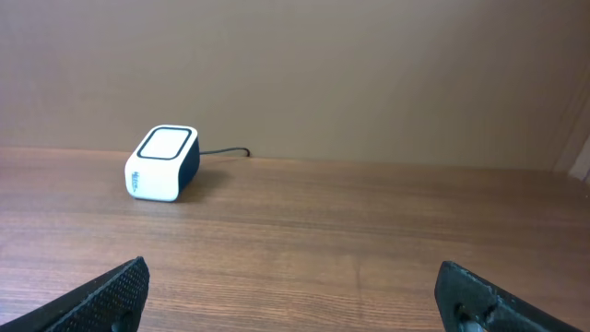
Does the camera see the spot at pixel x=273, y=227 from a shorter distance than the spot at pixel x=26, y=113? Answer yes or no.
Yes
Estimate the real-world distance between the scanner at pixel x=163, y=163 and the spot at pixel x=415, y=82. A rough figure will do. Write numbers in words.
Eighteen inches
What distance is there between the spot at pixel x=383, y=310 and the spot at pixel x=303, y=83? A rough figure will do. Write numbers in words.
Sixteen inches
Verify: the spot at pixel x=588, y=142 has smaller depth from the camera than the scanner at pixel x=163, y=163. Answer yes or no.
No
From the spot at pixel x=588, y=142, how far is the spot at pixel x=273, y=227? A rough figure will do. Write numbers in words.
Twenty-six inches
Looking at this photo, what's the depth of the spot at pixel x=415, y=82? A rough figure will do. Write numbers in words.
Twenty-two inches
